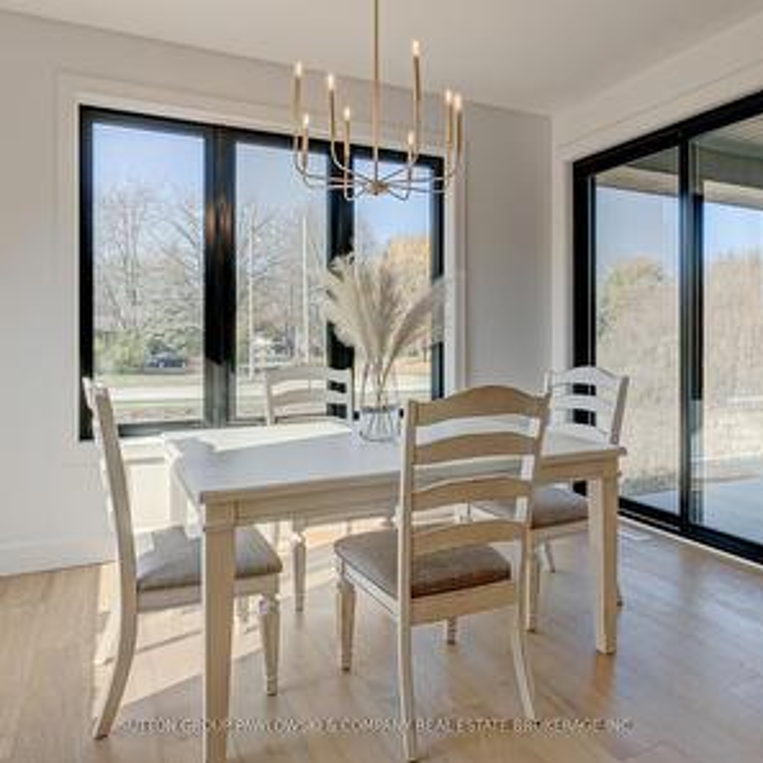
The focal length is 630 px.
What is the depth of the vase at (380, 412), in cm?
232.8
